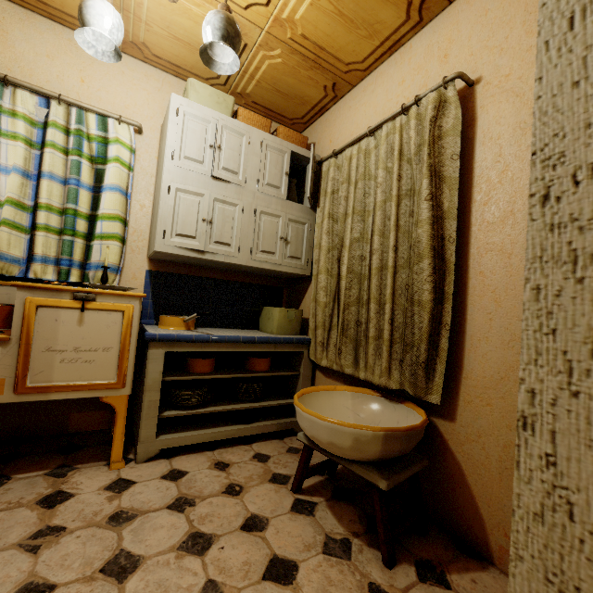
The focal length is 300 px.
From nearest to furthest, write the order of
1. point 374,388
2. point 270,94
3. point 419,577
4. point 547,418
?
1. point 547,418
2. point 419,577
3. point 374,388
4. point 270,94

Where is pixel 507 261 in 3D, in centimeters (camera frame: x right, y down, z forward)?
(98, -16, 137)

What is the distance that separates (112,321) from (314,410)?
1304mm

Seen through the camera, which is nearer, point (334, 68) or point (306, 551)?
point (306, 551)

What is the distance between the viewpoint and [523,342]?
0.59m

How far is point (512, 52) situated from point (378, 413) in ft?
6.60

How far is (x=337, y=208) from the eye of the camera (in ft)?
7.86

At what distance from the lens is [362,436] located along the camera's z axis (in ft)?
4.20

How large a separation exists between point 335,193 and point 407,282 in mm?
1052

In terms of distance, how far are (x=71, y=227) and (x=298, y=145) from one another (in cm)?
196

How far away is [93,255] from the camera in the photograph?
2.13 meters

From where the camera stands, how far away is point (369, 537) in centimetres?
140

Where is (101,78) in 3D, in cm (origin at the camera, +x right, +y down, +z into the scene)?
(-148, -166, 225)

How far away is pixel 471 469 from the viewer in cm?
142

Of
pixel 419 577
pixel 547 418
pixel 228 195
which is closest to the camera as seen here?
pixel 547 418

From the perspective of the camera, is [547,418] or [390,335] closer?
[547,418]

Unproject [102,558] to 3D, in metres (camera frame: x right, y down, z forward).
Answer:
(-0.76, 1.03, 1.17)

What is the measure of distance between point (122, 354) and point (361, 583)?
64.1 inches

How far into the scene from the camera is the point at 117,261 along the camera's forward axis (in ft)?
7.37

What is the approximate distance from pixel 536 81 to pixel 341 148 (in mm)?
1856

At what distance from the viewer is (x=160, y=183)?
81.7 inches

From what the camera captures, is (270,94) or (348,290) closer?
(348,290)

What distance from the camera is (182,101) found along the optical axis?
2104 millimetres
